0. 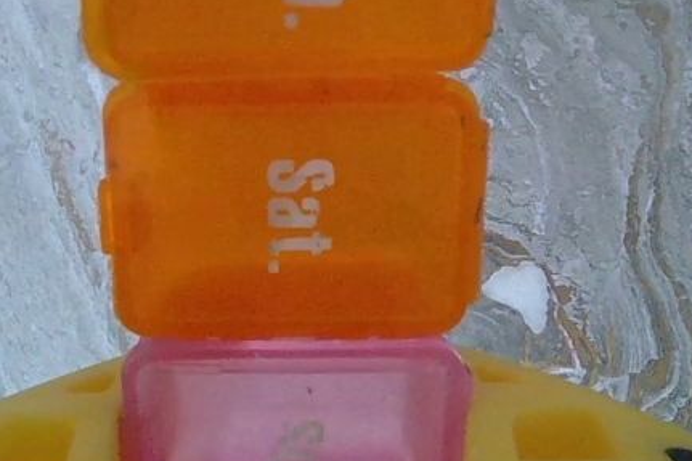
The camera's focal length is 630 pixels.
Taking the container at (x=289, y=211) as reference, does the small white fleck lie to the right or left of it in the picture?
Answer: Right.
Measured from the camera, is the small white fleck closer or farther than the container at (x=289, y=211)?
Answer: Farther.
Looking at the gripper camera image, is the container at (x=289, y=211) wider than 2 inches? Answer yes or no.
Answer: No.
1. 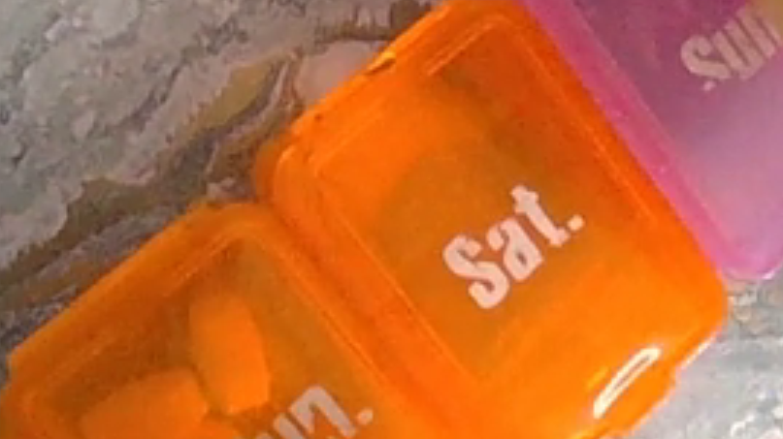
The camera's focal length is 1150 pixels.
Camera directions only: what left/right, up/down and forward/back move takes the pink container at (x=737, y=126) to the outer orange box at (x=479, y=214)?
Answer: Left by 1 inch, then down by 0 inches, then back by 0 inches.
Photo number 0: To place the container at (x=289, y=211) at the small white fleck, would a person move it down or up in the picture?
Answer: Down.
